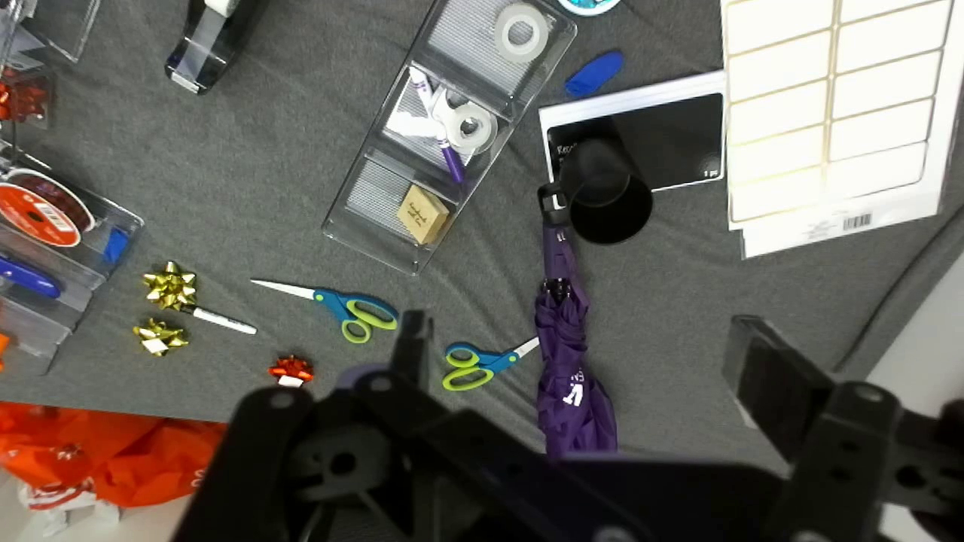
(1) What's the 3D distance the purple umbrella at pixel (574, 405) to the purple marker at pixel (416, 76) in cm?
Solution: 48.8 cm
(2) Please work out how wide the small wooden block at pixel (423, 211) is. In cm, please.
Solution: 5.5 cm
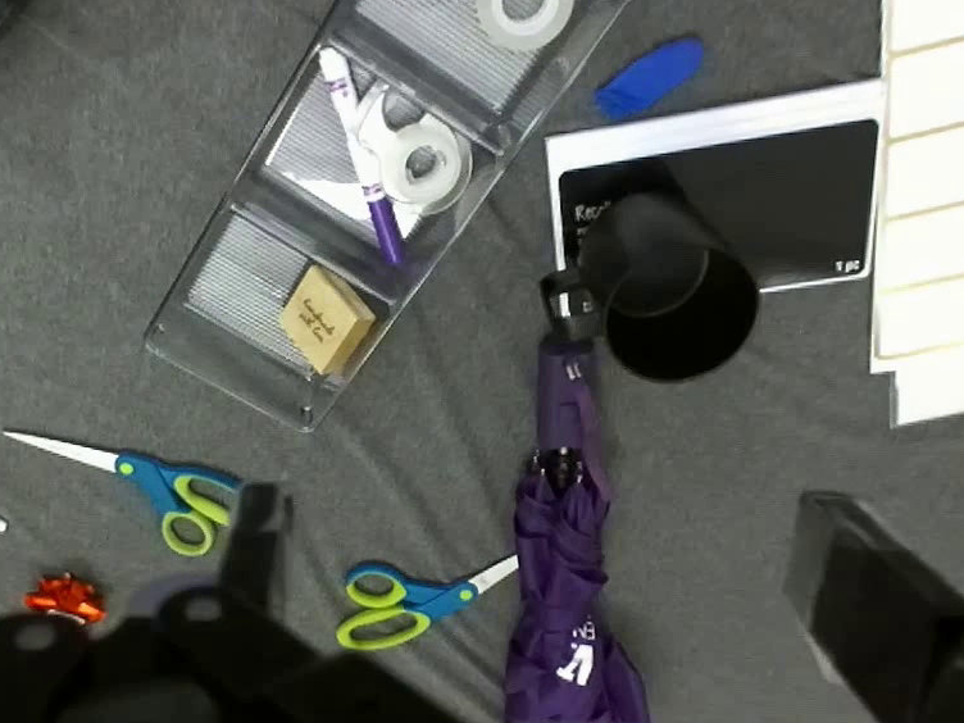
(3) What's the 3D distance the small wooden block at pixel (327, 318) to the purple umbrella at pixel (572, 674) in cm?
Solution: 35.0 cm
